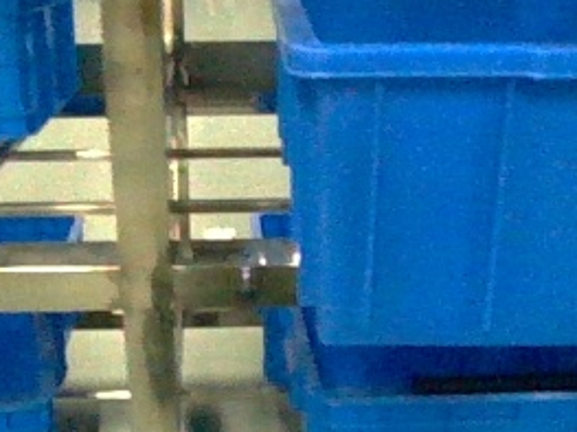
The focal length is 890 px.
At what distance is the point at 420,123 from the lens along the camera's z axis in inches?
17.76

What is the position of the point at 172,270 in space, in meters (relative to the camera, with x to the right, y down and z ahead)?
(-0.079, 0.038, 0.605)

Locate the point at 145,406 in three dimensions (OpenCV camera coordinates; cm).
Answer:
(-11.6, 15.7, 72.1)

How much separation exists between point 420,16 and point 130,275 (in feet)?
1.381

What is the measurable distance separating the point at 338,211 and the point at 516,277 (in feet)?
0.343

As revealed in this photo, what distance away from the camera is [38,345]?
98.7 cm

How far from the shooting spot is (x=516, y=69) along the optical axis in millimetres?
433

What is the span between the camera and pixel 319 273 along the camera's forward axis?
1.608 feet

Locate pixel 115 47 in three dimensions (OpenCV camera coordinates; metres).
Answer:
(-0.104, -0.101, 0.531)

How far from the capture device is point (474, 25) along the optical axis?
0.871 metres

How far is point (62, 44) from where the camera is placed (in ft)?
3.583

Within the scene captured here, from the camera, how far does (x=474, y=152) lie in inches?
18.05

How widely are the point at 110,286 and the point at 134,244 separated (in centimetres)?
4.0

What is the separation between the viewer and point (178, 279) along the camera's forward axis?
60.7 cm

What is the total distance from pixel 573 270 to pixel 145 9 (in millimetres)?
282

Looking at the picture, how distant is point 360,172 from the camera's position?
460mm

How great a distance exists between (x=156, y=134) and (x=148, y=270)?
0.335 ft
